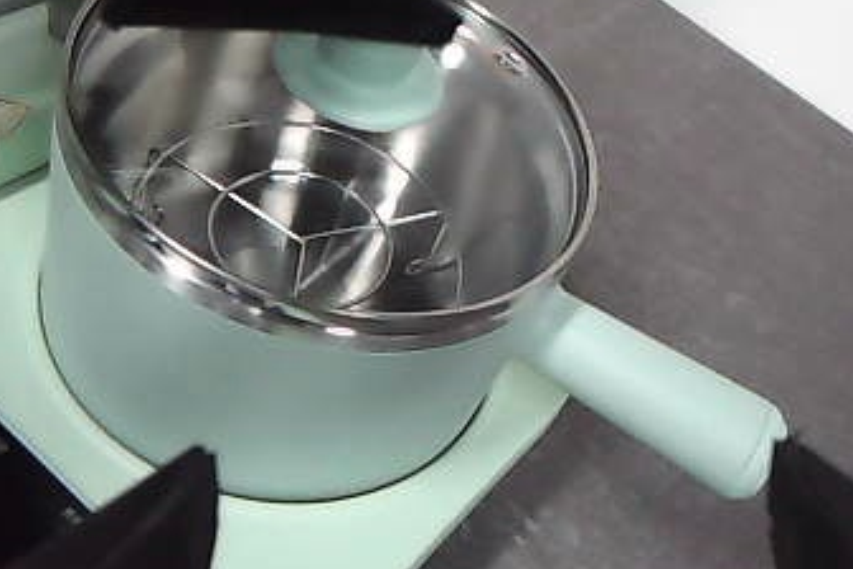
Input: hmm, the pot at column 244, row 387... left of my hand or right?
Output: Left.
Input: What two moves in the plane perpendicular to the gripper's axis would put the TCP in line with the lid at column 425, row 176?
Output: 2cm to the left, 6cm down.
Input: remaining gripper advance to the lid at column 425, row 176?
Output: About 26cm.
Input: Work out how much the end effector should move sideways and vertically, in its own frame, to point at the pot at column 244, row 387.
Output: 7cm to the left, 8cm down.
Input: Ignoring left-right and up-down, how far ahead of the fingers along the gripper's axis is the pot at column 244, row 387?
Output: About 16cm.
